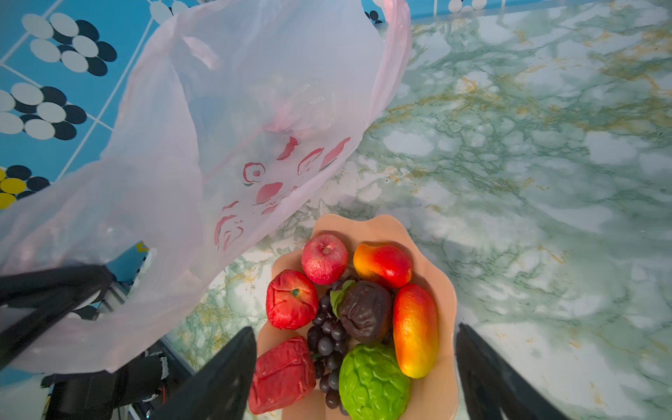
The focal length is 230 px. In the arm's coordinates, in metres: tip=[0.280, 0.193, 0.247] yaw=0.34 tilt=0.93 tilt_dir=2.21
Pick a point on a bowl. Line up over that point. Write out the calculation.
Bowl: at (447, 291)
Going straight down, the gripper lands at: (411, 322)
Offset right in the image ≈ 0.037 m
Offset up in the image ≈ 0.026 m
Image right, in the arm's axes = (cos(yaw), sin(yaw)) = (cos(0.34), sin(0.34)) = (0.943, 0.333)
Image up, in the arm's axes = (-sin(yaw), cos(yaw)) = (-0.333, 0.943)
Move = offset right * image right + offset up * image up = 0.037 * (0.943, 0.333) + 0.026 * (-0.333, 0.943) = (0.026, 0.037) m
Target = tip + move = (0.280, 0.193) + (0.026, 0.037) = (0.306, 0.230) m
Length of the move = sqrt(0.026^2 + 0.037^2) = 0.045 m
Already lined up (within 0.02 m)? 0.045 >= 0.02, so no
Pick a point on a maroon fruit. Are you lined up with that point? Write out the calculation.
Maroon fruit: at (365, 310)
Going straight down, the gripper lands at: (411, 322)
Offset right in the image ≈ -0.042 m
Offset up in the image ≈ 0.010 m
Image right, in the arm's axes = (cos(yaw), sin(yaw)) = (cos(0.34), sin(0.34)) = (0.943, 0.333)
Image up, in the arm's axes = (-sin(yaw), cos(yaw)) = (-0.333, 0.943)
Move = offset right * image right + offset up * image up = -0.042 * (0.943, 0.333) + 0.010 * (-0.333, 0.943) = (-0.043, -0.005) m
Target = tip + move = (0.280, 0.193) + (-0.043, -0.005) = (0.237, 0.188) m
Length of the move = sqrt((-0.043)^2 + (-0.005)^2) = 0.043 m
Lined up (within 0.02 m)? 0.043 >= 0.02, so no
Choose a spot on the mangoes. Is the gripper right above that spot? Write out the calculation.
Mangoes: at (414, 327)
Going straight down, the gripper lands at: (411, 322)
Offset right in the image ≈ 0.003 m
Offset up in the image ≈ -0.004 m
Image right, in the arm's axes = (cos(yaw), sin(yaw)) = (cos(0.34), sin(0.34)) = (0.943, 0.333)
Image up, in the arm's axes = (-sin(yaw), cos(yaw)) = (-0.333, 0.943)
Move = offset right * image right + offset up * image up = 0.003 * (0.943, 0.333) + (-0.004) * (-0.333, 0.943) = (0.004, -0.003) m
Target = tip + move = (0.280, 0.193) + (0.004, -0.003) = (0.284, 0.190) m
Length of the move = sqrt(0.004^2 + (-0.003)^2) = 0.005 m
Lined up (within 0.02 m)? 0.005 < 0.02, so yes
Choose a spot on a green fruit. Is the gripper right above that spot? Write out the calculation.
Green fruit: at (372, 382)
Going straight down, the gripper lands at: (411, 322)
Offset right in the image ≈ -0.041 m
Offset up in the image ≈ -0.048 m
Image right, in the arm's axes = (cos(yaw), sin(yaw)) = (cos(0.34), sin(0.34)) = (0.943, 0.333)
Image up, in the arm's axes = (-sin(yaw), cos(yaw)) = (-0.333, 0.943)
Move = offset right * image right + offset up * image up = -0.041 * (0.943, 0.333) + (-0.048) * (-0.333, 0.943) = (-0.023, -0.059) m
Target = tip + move = (0.280, 0.193) + (-0.023, -0.059) = (0.257, 0.134) m
Length of the move = sqrt((-0.023)^2 + (-0.059)^2) = 0.063 m
Lined up (within 0.02 m)? 0.063 >= 0.02, so no
